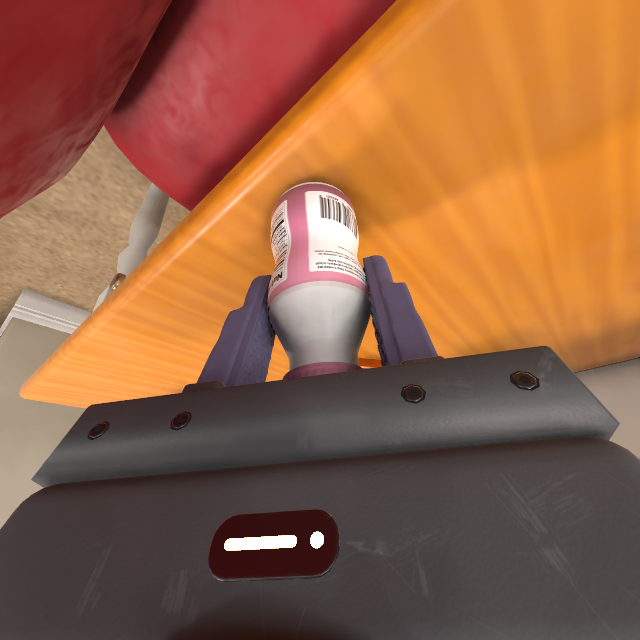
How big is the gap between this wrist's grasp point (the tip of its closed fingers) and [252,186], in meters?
0.06

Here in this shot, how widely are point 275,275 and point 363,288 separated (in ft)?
0.12

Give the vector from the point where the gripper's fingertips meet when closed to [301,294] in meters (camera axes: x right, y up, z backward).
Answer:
(-0.007, -0.009, 0.038)

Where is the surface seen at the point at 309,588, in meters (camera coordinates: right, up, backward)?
(-0.001, -0.034, -0.037)

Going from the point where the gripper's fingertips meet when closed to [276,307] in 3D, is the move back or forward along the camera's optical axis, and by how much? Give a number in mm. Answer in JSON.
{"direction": "back", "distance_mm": 31}

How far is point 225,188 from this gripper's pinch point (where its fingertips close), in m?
0.07

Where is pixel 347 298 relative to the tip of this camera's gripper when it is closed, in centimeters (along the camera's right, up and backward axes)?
(1.1, -1.1, 3.6)

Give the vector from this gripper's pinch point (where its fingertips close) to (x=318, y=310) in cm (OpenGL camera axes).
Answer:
(-0.1, -1.5, 4.0)

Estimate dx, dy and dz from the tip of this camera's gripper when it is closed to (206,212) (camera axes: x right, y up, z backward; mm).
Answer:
(-65, 43, -17)

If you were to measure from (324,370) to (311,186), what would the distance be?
95 mm

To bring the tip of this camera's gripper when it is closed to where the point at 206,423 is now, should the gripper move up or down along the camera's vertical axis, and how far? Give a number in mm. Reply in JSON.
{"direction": "down", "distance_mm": 41}

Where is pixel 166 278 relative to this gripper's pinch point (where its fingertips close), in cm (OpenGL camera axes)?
(-10.9, 1.0, -5.7)

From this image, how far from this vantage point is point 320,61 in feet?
1.01

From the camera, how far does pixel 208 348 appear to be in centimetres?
30.0

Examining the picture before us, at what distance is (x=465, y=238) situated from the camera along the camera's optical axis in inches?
7.54

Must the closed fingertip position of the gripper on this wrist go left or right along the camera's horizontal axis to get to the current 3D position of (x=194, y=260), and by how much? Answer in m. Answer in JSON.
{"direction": "left", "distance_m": 0.083}

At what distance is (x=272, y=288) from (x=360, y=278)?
3.8 cm

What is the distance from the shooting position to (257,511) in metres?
0.05

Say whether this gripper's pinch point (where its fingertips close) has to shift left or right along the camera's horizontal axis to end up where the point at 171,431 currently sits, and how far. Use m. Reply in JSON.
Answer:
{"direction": "left", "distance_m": 0.032}

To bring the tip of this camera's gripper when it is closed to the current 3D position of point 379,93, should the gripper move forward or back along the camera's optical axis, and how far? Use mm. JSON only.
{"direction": "back", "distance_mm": 30}
